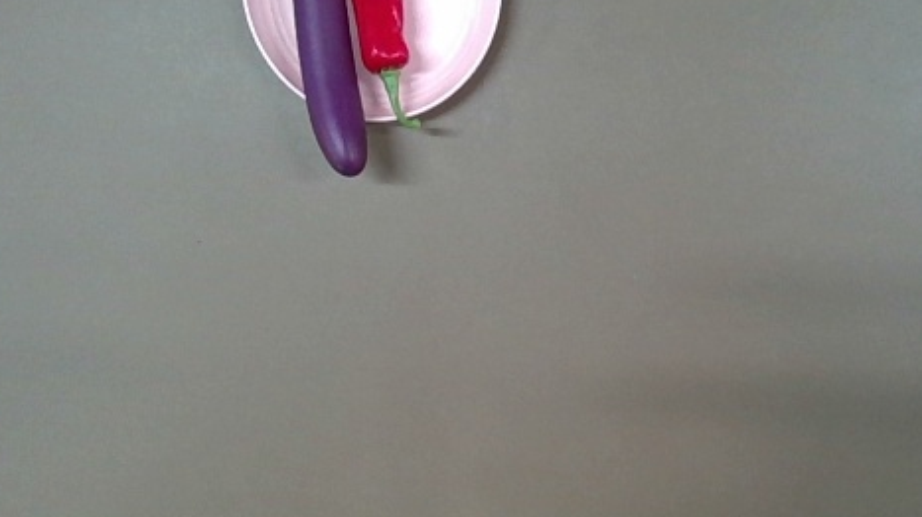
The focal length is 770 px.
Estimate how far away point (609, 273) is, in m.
0.638
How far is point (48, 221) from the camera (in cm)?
64.5
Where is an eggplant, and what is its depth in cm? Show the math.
Pixel: (326, 52)
Edge pixels: (295, 10), (345, 4)
Apparent span = sqrt((345 - 295)^2 + (10 - 4)^2) = 50 px
Physical span: about 3.6 cm
Depth = focal length * physical span / apparent span = 770 * 3.6 / 50 = 55.4 cm
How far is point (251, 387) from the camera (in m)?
0.671
